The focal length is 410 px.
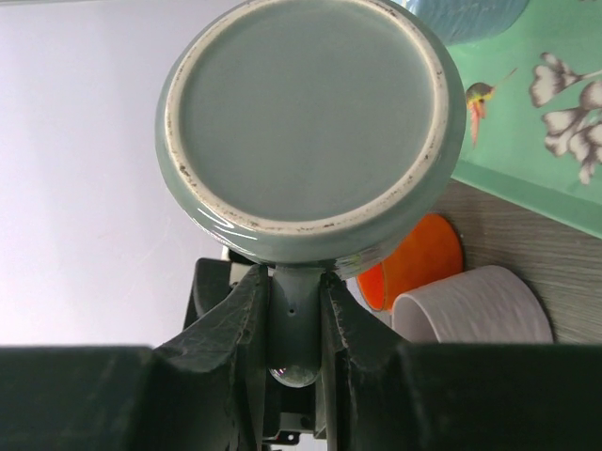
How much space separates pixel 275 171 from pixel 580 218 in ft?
0.675

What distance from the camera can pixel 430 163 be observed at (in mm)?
117

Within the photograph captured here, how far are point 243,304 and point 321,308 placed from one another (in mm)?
29

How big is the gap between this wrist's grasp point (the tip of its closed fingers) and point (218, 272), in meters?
0.116

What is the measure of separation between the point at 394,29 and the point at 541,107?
179mm

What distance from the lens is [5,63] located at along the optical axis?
2.024 feet

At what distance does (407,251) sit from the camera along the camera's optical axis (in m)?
0.371

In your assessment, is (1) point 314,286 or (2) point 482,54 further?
(2) point 482,54

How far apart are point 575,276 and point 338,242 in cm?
22.5

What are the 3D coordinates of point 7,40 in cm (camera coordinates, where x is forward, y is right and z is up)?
(61.5, -44.2, 27.9)

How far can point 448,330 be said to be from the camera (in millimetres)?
284

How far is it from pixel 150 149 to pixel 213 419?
669 millimetres

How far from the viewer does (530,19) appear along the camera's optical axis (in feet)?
0.838

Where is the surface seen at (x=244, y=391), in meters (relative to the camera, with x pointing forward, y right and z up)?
(0.090, -0.013, -0.037)

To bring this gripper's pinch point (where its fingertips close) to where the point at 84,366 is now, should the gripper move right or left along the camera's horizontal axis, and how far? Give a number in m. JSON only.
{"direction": "left", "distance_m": 0.016}

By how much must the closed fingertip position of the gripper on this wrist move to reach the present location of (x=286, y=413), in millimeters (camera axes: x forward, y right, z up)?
(77, -6, -86)

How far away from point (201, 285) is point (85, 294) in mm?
517

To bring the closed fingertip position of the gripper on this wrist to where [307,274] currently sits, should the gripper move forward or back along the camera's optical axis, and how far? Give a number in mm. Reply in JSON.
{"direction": "back", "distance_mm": 20}

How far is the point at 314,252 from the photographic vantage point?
0.118m

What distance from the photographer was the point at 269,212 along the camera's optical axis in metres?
0.120

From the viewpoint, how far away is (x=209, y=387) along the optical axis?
58 mm

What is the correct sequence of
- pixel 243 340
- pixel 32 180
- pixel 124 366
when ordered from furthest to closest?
1. pixel 32 180
2. pixel 243 340
3. pixel 124 366

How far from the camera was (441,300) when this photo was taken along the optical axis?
0.299 meters

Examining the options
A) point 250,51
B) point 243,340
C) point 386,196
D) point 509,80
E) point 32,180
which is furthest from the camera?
point 32,180

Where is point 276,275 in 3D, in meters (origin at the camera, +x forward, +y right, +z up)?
(0.131, -0.008, -0.016)

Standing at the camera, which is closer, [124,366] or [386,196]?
[124,366]

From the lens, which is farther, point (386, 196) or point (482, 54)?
point (482, 54)
